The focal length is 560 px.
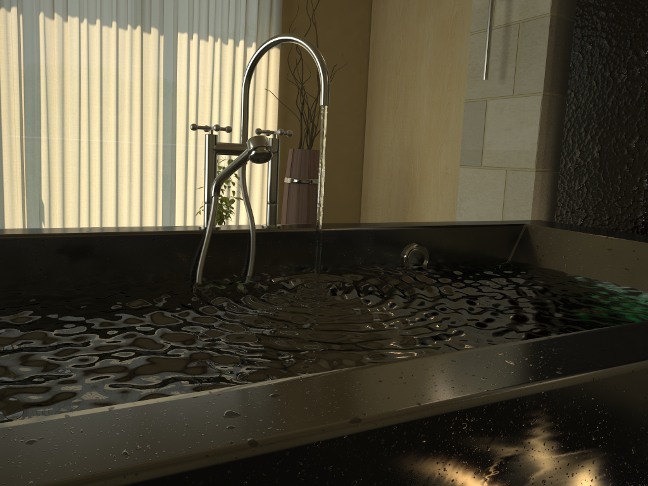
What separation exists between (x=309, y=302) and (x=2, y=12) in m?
2.71

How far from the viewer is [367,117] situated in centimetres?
403

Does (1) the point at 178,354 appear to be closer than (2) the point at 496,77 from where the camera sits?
Yes

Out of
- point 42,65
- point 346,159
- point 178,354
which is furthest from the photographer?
point 346,159

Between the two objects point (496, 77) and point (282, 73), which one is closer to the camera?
point (496, 77)

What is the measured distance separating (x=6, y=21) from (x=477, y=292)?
2845mm

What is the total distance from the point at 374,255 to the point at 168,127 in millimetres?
2230

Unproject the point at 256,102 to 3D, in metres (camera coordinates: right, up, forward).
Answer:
(-0.43, 0.84, 3.60)

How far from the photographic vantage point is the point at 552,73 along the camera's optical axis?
7.50 feet

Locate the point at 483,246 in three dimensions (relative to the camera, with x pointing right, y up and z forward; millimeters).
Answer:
(498, -37, 1750)

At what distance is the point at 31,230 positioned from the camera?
3.93 ft

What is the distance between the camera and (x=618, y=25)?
2001 millimetres

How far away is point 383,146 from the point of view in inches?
152

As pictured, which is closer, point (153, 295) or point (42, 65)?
point (153, 295)

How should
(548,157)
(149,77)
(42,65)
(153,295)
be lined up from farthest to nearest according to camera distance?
1. (149,77)
2. (42,65)
3. (548,157)
4. (153,295)

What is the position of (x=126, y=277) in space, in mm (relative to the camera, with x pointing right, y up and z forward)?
(-439, -96, 1251)

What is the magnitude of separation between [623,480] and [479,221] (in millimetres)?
1319

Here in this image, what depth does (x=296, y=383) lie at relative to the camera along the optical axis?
45cm

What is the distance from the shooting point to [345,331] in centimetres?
96

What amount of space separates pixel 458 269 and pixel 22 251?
3.58 ft

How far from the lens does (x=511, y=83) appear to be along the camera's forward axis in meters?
2.42

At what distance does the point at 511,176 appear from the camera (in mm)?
2432

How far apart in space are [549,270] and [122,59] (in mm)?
2622
